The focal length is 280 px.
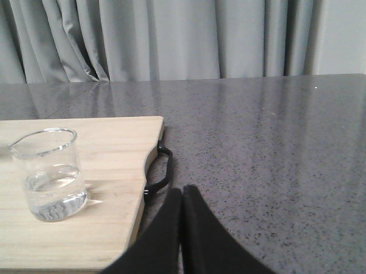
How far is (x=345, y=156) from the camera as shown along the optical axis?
1.067ft

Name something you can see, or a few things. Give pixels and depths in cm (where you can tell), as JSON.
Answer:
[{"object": "grey stone counter", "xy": [274, 148], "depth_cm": 35.1}, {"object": "glass beaker", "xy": [50, 174]}]

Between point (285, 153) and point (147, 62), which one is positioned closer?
point (285, 153)

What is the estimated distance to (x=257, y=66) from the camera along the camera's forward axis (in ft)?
2.321

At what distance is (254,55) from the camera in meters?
0.700

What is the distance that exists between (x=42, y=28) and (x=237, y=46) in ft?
1.623

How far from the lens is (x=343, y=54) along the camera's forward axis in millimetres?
685

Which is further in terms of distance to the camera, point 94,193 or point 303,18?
point 303,18

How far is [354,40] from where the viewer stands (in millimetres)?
670

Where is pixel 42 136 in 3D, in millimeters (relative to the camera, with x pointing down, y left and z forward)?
(5, 122, 241)

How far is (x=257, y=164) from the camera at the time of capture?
0.318 m

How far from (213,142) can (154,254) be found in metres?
0.310

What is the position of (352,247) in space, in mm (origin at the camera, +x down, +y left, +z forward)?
(86, -122, 207)

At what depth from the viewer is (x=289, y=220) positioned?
0.235 metres

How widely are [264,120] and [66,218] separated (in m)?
0.319

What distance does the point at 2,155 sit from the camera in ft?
1.106

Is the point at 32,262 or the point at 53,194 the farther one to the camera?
the point at 53,194

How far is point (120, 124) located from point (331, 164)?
0.277 metres
